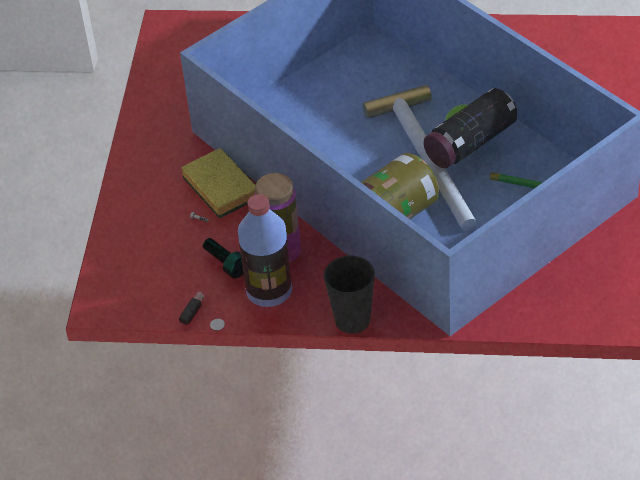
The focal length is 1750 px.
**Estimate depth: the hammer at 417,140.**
275 centimeters

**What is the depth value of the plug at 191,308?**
256 centimeters

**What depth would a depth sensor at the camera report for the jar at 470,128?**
265 centimeters

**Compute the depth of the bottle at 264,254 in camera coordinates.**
249 centimeters

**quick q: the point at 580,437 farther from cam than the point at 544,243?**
yes

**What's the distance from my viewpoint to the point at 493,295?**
253 centimeters

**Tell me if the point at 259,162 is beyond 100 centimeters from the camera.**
yes

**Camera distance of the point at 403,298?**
256 centimeters

